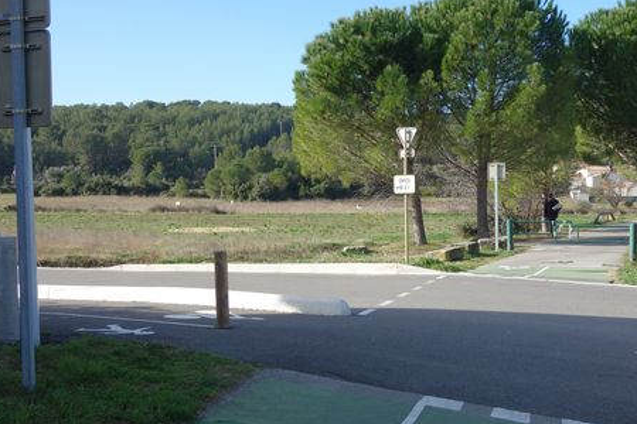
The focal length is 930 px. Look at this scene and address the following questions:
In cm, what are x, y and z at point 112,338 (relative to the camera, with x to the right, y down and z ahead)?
(-230, 142, 1063)

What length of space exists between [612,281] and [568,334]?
27.7ft

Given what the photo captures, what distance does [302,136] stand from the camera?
34.3 meters

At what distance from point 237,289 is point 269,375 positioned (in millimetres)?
8665

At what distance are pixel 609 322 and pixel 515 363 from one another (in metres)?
3.95

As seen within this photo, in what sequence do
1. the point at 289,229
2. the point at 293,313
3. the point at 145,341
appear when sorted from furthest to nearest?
the point at 289,229
the point at 293,313
the point at 145,341

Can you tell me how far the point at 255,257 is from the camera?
25500 millimetres

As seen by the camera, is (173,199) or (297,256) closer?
(297,256)

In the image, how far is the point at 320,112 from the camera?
1277 inches

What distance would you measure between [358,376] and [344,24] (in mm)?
24421

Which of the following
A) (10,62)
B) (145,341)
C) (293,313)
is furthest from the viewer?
(293,313)

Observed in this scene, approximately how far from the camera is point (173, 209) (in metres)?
65.9

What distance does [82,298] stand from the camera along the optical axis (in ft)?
52.6

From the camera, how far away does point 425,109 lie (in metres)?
33.1

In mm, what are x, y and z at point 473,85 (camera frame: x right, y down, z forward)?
(5484, -4486, 32661)

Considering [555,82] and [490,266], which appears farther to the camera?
[555,82]

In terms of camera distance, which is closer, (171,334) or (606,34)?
(171,334)

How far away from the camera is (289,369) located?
9.60 metres

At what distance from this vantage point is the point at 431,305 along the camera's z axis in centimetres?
1534

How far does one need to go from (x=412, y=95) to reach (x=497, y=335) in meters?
20.8

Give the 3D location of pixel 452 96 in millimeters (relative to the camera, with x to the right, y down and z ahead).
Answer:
(4753, -4100, 32840)

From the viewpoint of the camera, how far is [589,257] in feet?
87.0

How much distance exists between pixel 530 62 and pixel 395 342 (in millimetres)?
22842
